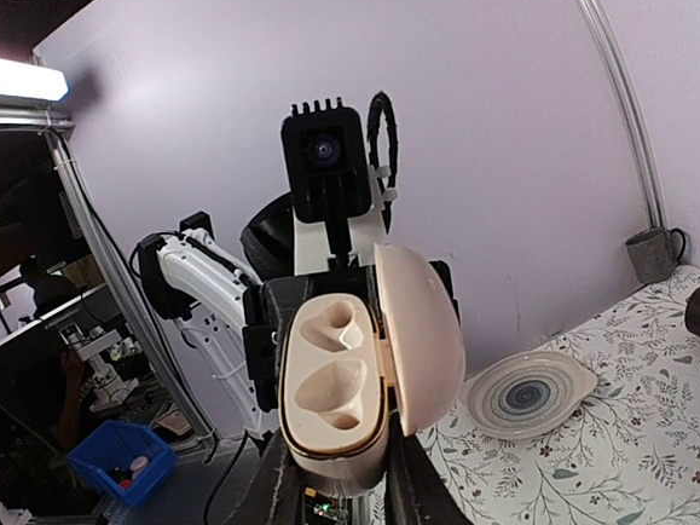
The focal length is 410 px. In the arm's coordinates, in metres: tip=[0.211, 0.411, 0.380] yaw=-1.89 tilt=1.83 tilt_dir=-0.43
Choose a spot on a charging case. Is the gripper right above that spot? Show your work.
Charging case: at (352, 367)
Spot straight below the gripper: (344, 444)
Gap right in the image ≈ 0.013 m
Gap up in the image ≈ -0.007 m, after correcting for the viewing angle (in raw pixels, the point is above the landing spot)
Image right, in the arm's axes = (cos(yaw), sin(yaw)) = (cos(-1.89), sin(-1.89)) = (-0.314, -0.949)
Image up, in the arm's axes = (-sin(yaw), cos(yaw)) = (0.949, -0.314)
Move = gap right * image right + gap up * image up = 0.013 * (-0.314, -0.949) + (-0.007) * (0.949, -0.314) = (-0.011, -0.010) m
Target = tip + move = (0.211, 0.411) + (-0.011, -0.010) = (0.200, 0.401) m
Length of the move = sqrt((-0.011)^2 + (-0.010)^2) = 0.015 m
Lined up (within 0.02 m)? 0.015 < 0.02, so yes
